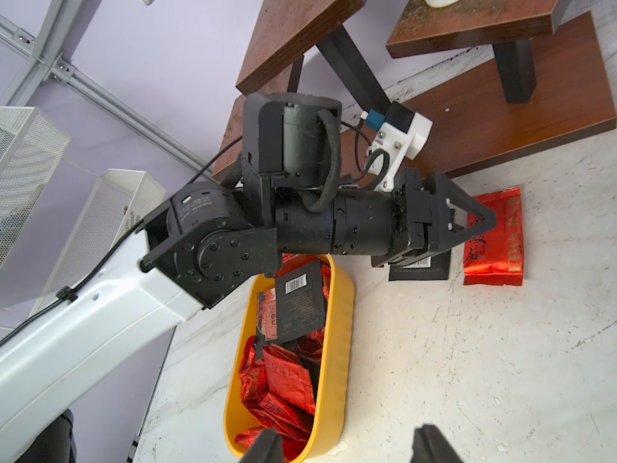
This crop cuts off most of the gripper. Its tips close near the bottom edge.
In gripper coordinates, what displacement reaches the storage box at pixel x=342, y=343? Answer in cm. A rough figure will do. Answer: Left 1 cm / down 16 cm / forward 24 cm.
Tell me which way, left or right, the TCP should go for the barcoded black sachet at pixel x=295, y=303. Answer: Left.
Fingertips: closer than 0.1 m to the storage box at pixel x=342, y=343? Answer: Nope.
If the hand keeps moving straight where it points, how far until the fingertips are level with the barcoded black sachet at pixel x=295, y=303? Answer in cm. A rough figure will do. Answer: 27 cm.
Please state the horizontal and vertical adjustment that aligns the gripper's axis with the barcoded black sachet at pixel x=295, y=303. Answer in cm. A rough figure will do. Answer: Left 7 cm / down 13 cm.
